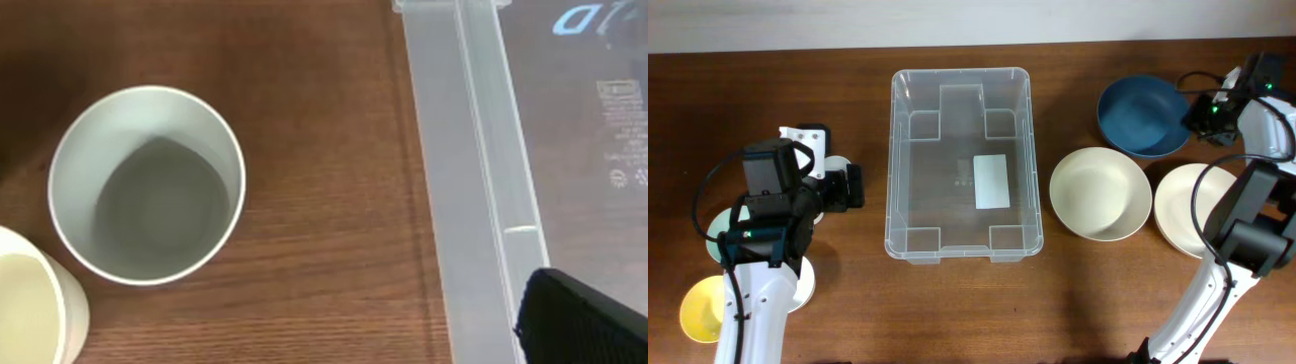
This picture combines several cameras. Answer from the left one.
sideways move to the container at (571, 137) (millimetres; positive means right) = 178
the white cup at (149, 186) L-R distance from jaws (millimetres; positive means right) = -54
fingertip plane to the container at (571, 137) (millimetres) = 206
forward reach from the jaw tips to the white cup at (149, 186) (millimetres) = 181
